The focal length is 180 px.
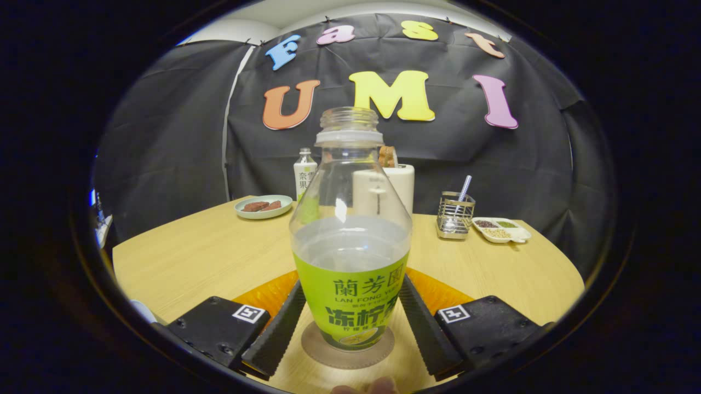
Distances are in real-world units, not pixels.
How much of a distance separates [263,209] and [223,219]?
0.481 ft

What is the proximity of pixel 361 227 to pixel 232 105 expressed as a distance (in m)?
1.206

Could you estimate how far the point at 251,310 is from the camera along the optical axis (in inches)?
2.49

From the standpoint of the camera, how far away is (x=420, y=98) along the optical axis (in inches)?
19.78

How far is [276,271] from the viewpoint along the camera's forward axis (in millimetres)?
244

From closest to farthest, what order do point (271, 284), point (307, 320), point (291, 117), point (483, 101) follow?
point (271, 284), point (307, 320), point (483, 101), point (291, 117)

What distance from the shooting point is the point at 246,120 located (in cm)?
72.2

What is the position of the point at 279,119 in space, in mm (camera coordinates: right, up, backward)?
(-355, 436, -681)

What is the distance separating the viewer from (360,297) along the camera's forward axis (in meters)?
0.083

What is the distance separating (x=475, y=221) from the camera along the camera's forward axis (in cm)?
41.1

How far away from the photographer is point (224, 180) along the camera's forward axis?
2.727 ft

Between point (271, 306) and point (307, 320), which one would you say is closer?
point (271, 306)

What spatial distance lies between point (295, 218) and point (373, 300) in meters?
0.072

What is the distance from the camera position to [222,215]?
1.570 ft

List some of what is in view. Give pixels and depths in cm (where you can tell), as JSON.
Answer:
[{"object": "orange mat", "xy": [268, 295], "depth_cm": 9.0}, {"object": "round brown coaster", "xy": [322, 353]}, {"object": "white container", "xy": [397, 186]}, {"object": "wooden table", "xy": [196, 257]}, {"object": "white divided dish", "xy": [501, 230], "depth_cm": 33.0}, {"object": "wire holder", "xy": [455, 216]}]

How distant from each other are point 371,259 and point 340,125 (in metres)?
0.084

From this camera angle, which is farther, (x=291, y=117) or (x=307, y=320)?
(x=291, y=117)

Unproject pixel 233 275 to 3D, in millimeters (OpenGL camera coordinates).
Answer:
(-201, -141, -211)
